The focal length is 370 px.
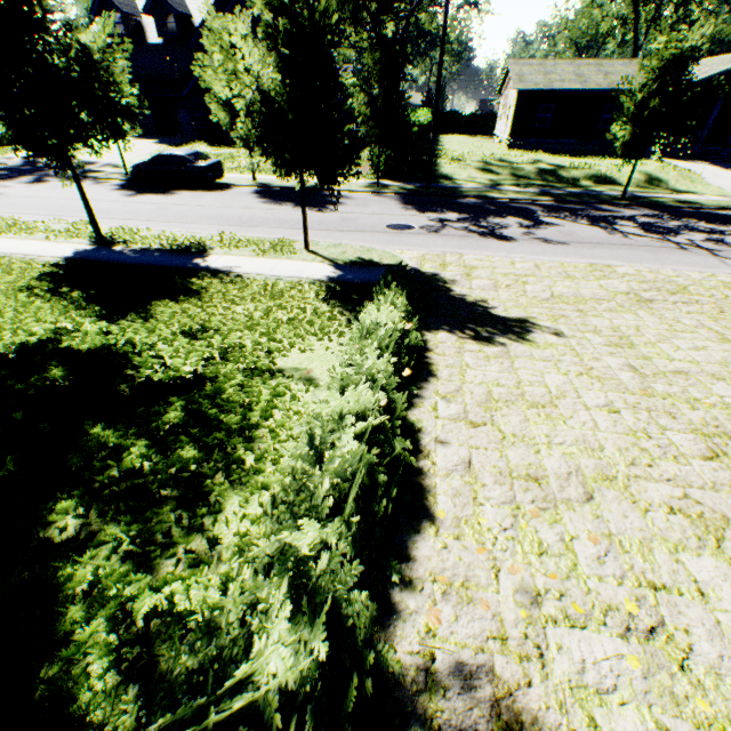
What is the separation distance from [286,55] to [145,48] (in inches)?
1503

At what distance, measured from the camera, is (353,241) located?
1197 centimetres

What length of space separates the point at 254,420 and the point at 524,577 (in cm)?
297

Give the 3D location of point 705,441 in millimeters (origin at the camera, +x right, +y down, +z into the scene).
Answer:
(3951, 883, 4250)

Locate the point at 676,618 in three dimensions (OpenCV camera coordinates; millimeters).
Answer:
(2184, 1775, 2564)

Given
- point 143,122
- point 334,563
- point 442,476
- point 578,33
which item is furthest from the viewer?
point 578,33

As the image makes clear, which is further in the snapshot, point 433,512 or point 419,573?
point 433,512

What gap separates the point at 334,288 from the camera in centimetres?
858

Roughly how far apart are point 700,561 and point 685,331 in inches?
233

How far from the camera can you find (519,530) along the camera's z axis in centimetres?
314

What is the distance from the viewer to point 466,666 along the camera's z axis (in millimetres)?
2281

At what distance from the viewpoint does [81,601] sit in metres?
2.28

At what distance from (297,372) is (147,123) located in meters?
44.4

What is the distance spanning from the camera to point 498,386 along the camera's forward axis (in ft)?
16.9

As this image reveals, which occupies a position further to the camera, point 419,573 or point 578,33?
point 578,33

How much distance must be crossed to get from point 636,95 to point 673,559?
1998cm

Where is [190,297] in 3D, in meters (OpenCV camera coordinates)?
(-3.74, -1.45, 7.80)

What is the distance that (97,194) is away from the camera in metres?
17.6

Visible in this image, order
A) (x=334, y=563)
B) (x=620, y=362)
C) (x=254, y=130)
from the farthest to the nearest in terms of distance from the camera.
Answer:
(x=254, y=130) > (x=620, y=362) > (x=334, y=563)

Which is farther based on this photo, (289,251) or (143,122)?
(143,122)

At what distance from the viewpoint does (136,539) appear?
2635mm

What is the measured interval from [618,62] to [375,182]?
2803 centimetres

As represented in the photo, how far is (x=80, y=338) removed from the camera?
587 cm
